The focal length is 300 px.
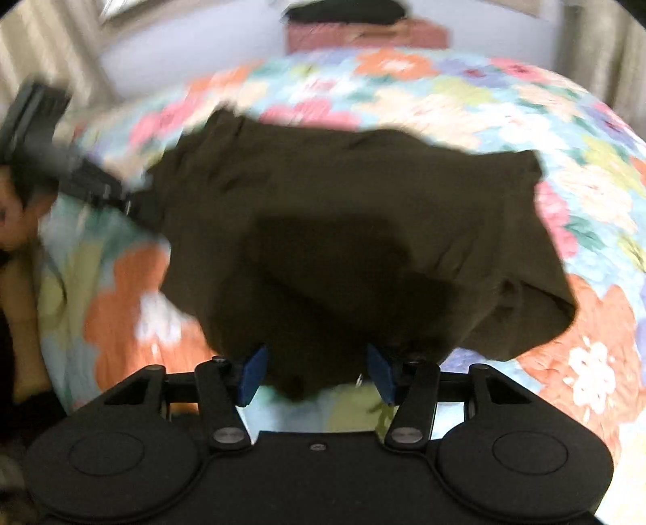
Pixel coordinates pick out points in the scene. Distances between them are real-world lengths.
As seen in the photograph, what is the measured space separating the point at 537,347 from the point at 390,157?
0.19m

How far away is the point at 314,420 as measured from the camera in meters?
0.16

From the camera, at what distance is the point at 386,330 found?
0.541 ft

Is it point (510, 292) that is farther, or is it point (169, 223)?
point (169, 223)

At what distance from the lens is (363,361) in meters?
0.16

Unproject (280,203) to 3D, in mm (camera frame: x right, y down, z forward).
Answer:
(-26, -55, 208)

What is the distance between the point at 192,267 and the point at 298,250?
9.0 cm

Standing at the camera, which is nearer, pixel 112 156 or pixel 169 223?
pixel 169 223

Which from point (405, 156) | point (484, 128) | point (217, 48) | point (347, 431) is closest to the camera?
point (347, 431)

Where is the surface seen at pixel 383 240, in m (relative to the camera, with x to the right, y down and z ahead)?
(0.041, -0.025, 0.182)

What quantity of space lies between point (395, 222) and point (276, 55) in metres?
0.97

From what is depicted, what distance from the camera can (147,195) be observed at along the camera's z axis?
9.84 inches

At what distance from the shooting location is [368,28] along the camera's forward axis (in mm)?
531

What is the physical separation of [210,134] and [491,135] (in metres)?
0.35

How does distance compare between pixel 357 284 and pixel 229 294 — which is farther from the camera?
pixel 229 294

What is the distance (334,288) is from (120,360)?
0.19m

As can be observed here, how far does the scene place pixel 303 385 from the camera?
0.525 ft

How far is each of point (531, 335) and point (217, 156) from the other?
322mm

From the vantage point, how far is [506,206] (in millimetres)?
197

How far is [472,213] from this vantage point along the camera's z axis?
7.74 inches

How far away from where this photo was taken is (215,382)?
8.0 centimetres

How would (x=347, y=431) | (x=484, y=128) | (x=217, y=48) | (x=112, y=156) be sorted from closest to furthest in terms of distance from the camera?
1. (x=347, y=431)
2. (x=484, y=128)
3. (x=112, y=156)
4. (x=217, y=48)

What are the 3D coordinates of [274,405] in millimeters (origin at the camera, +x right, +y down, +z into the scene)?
(-25, 73, 164)
